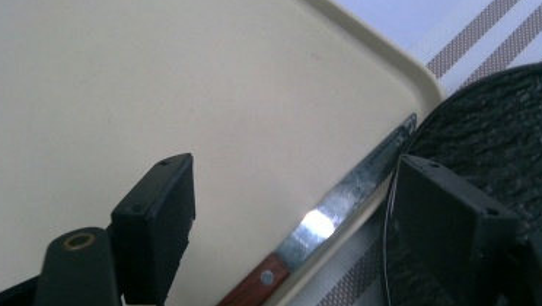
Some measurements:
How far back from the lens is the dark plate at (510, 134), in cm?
around 15.8 cm

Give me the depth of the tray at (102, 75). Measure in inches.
around 7.5 in

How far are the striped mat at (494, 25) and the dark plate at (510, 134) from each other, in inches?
around 3.4 in

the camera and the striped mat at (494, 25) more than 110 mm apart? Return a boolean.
true

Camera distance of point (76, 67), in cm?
around 19.3 cm

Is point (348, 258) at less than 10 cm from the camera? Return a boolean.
false

